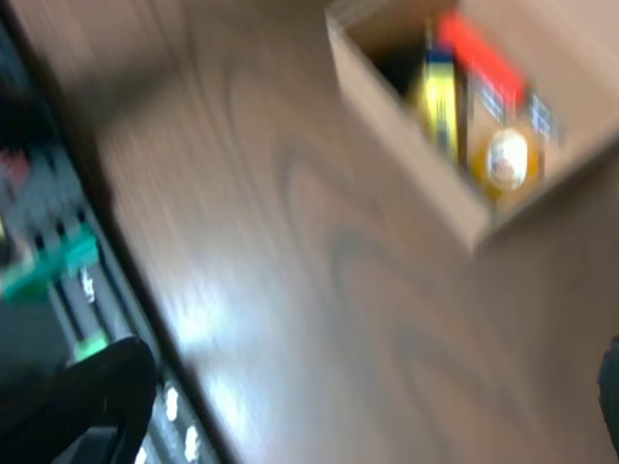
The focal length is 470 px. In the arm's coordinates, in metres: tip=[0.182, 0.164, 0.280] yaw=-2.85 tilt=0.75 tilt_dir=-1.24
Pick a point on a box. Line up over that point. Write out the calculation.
Box: pixel (615, 20)
Spot straight below the gripper: (386, 362)
Gap right in the image ≈ 0.170 m
Gap up in the image ≈ 0.237 m
Image right, in the arm's axes = (cos(yaw), sin(yaw)) = (cos(-2.85), sin(-2.85)) = (-0.958, -0.287)
Image up, in the arm's axes = (-sin(yaw), cos(yaw)) = (0.287, -0.958)
Move = gap right × image right + gap up × image up = 0.170 × (-0.958, -0.287) + 0.237 × (0.287, -0.958) = (-0.095, -0.276) m
Goal = tip + move = (0.182, 0.164) + (-0.095, -0.276) = (0.087, -0.112) m
Distance to move = √((-0.095)² + (-0.276)²) = 0.292 m
Lined up already (within 0.02 m)? 0.292 ≥ 0.02, so no
